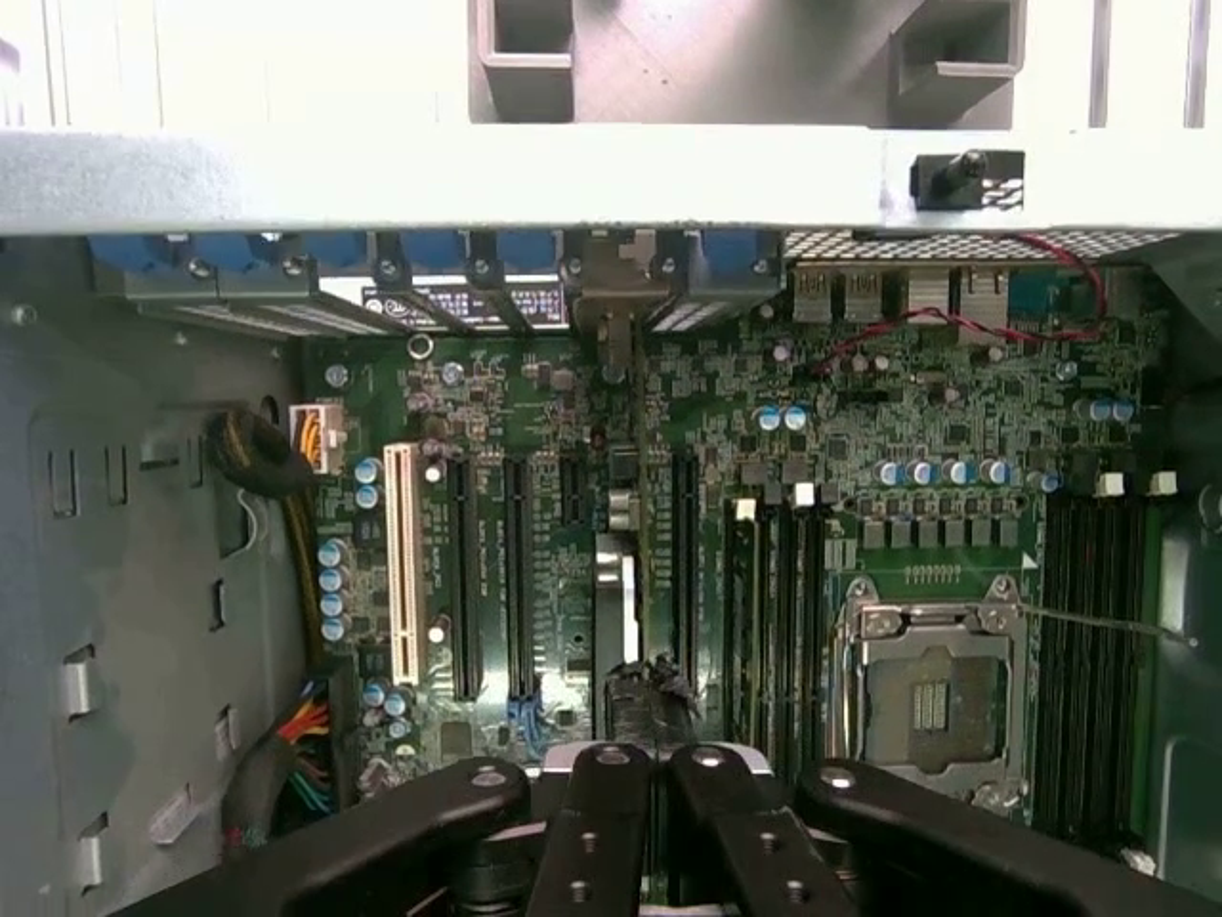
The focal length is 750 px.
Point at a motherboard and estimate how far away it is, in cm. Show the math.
Position in the image: (804, 516)
Opposite edges: (322, 540), (1141, 548)
Size in pixels = sqrt((1141 - 322)^2 + (548 - 540)^2) = 819 px
Physical size: about 31.1 cm
Depth = focal length * physical size / size in pixels = 750 * 31.1 / 819 = 28.5 cm
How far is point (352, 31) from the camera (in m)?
0.281
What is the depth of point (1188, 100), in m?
0.296
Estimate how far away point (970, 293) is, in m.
0.249
